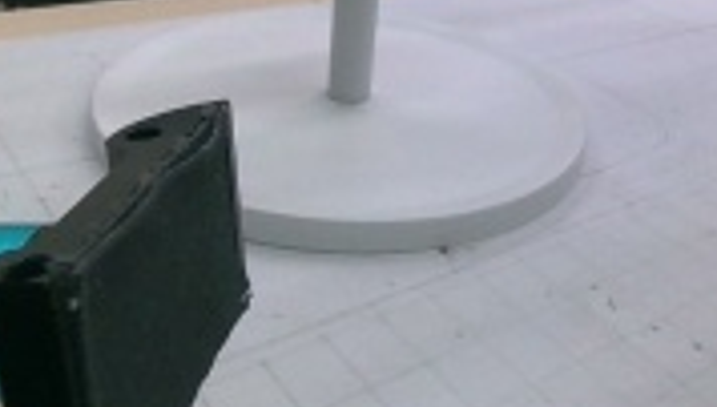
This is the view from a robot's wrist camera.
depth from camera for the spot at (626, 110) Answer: Around 0.415 metres.
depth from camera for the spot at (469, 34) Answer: Around 0.492 metres.
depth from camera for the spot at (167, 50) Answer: Around 0.416 metres.
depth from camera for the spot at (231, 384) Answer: Around 0.249 metres.
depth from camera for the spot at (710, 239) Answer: Around 0.321 metres.
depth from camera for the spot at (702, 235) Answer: Around 0.322 metres.
